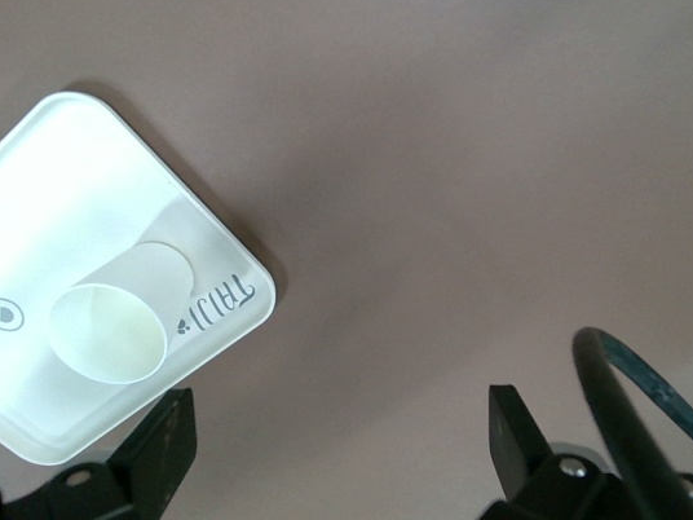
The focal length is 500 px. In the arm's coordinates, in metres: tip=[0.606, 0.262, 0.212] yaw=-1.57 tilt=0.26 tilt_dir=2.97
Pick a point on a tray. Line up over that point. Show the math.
Tray: at (35, 197)
Where the gripper would land: (368, 185)
Offset right in the image: about -0.247 m
Offset up in the image: about -0.007 m
Image right, in the arm's axes = (cos(yaw), sin(yaw)) = (cos(-1.57), sin(-1.57)) = (0.001, -1.000)
Image up, in the arm's axes = (-sin(yaw), cos(yaw)) = (1.000, 0.001)
Move = offset right * image right + offset up * image up = -0.247 * (0.001, -1.000) + (-0.007) * (1.000, 0.001) = (-0.007, 0.247) m
Target = tip + move = (0.606, 0.262) + (-0.007, 0.247) = (0.599, 0.509) m
Length of the move = sqrt((-0.007)^2 + 0.247^2) = 0.247 m
Lined up already (within 0.02 m)? 0.247 >= 0.02, so no
